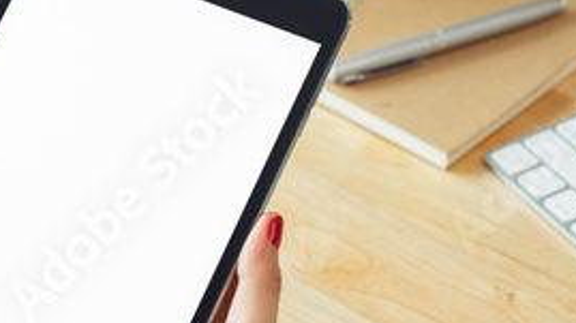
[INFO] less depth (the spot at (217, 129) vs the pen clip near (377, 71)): spot at (217, 129)
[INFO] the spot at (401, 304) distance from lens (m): 0.757
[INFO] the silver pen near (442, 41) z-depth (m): 0.839
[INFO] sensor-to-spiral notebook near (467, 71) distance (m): 0.835
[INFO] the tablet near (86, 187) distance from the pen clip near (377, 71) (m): 0.194
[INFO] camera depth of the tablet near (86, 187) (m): 0.701
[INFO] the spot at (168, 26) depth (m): 0.708
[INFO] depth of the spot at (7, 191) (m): 0.703
